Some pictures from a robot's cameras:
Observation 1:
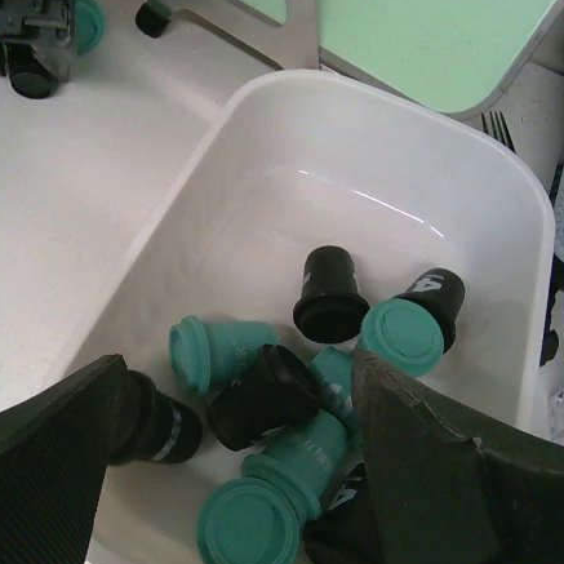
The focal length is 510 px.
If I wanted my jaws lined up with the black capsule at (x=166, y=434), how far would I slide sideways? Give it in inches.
left: 0.8 inches
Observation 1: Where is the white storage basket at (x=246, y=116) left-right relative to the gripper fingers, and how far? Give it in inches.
right: 0.4 inches
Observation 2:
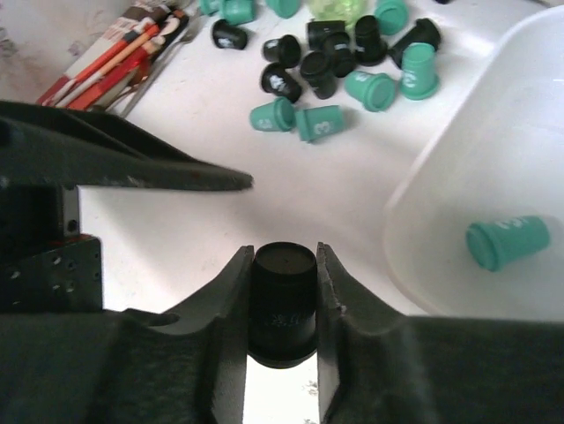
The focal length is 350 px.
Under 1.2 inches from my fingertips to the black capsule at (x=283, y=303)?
no
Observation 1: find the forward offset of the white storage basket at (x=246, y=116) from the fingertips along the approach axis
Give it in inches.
6.0 inches
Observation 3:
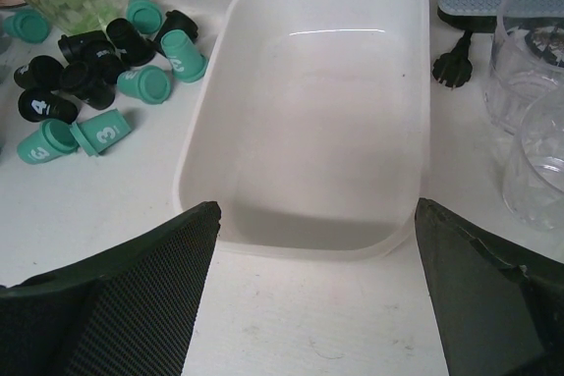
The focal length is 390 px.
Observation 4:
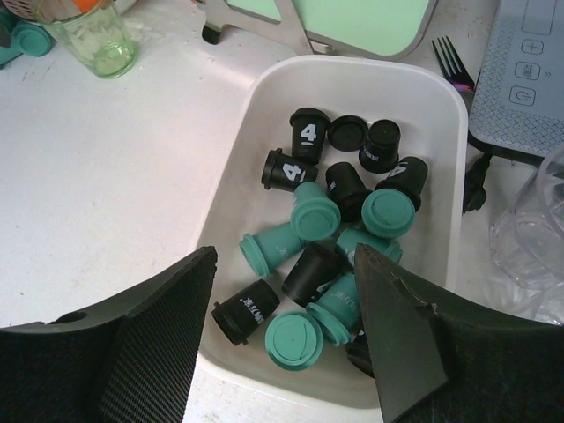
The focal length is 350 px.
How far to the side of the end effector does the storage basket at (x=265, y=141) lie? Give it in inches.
left: 0.5 inches
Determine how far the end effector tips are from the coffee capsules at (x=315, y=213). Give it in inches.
3.9 inches
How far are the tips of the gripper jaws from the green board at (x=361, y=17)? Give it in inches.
8.9 inches
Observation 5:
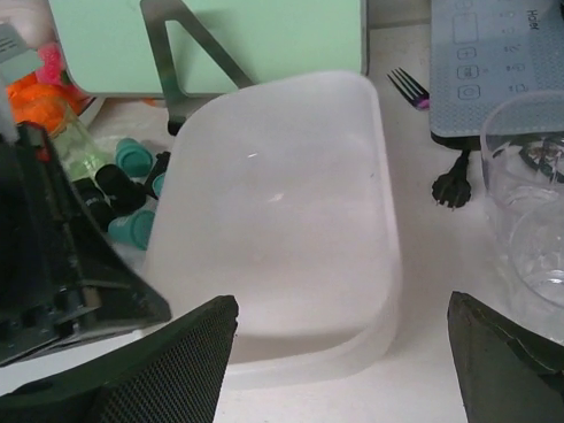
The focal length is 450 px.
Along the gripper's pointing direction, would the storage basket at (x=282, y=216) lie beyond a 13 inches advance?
no
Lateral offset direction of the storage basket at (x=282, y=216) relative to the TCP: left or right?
left
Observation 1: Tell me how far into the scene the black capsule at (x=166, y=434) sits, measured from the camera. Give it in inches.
7.6 inches
